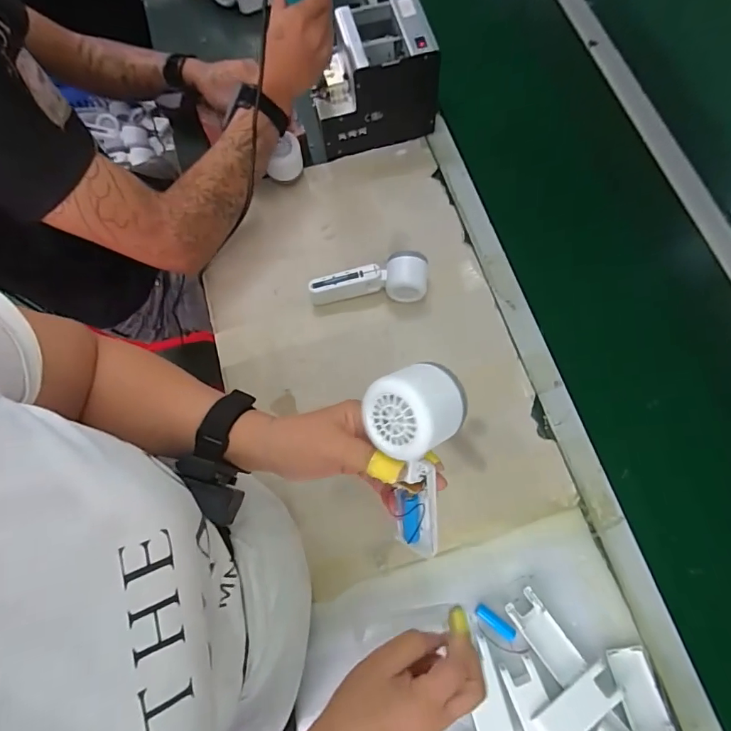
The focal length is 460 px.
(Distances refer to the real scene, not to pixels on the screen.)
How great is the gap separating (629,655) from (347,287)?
0.565 m

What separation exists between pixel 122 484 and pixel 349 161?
0.655 metres

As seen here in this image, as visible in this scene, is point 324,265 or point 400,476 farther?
point 324,265

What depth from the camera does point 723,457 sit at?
1.848 ft

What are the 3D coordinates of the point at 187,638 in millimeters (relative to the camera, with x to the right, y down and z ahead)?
(-91, 140, 234)

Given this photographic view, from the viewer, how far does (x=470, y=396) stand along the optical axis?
2.050 ft

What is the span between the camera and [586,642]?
0.502 meters

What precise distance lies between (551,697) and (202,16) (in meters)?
1.174

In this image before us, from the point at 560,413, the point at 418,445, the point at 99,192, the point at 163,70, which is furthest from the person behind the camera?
the point at 163,70

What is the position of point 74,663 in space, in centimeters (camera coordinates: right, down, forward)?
(-12.3, 12.6, 19.4)

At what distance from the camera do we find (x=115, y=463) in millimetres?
250

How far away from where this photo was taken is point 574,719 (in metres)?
0.464

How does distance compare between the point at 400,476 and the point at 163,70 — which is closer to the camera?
the point at 400,476

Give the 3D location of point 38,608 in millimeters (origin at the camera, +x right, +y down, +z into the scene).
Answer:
(-134, 100, 190)

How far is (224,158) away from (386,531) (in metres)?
0.515

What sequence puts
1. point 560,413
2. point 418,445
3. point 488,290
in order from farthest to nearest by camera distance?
point 488,290
point 560,413
point 418,445

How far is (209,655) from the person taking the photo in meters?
0.248

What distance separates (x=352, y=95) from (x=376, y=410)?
0.571 metres

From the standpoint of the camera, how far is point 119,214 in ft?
1.831

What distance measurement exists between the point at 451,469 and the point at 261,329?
1.090 ft

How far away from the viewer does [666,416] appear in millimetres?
600

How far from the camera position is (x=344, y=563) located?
56.3cm
